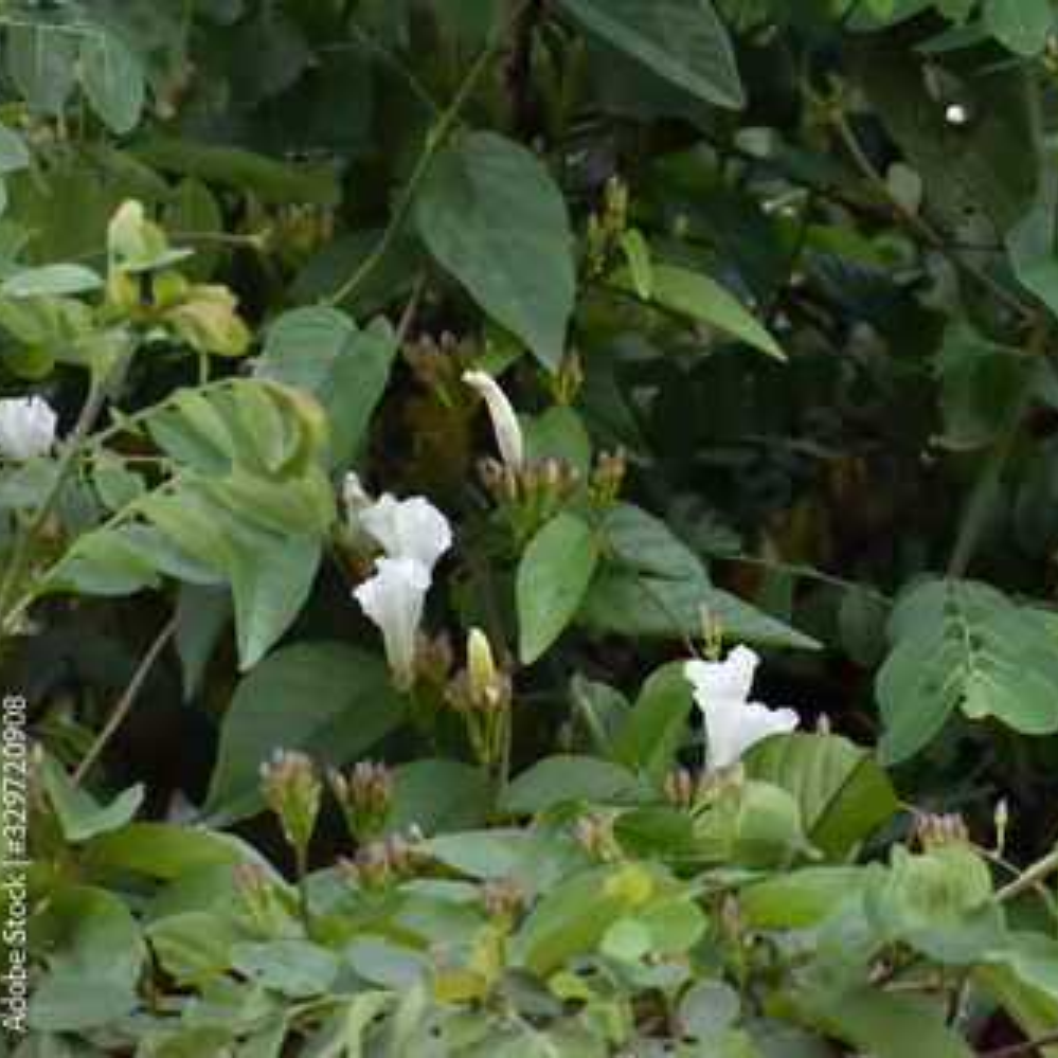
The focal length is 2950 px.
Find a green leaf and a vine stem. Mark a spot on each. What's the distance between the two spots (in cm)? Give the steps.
Green leaf: at (681, 608), depth ≈ 101.0 cm
Vine stem: at (999, 300), depth ≈ 116.2 cm
Gap in the image plane ≈ 16.8 cm
Depth gap = 116.2 - 101.0 = 15.2 cm
Distance = √(gap in the image plane² + depth gap²) = √(16.8² + 15.2²) = 22.7 cm
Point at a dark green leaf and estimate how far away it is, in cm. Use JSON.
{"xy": [503, 236], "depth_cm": 101.2}
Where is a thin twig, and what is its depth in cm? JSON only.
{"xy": [141, 678], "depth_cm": 99.7}
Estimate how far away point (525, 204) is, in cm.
102.0
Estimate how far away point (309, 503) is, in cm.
81.1
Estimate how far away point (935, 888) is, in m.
0.789
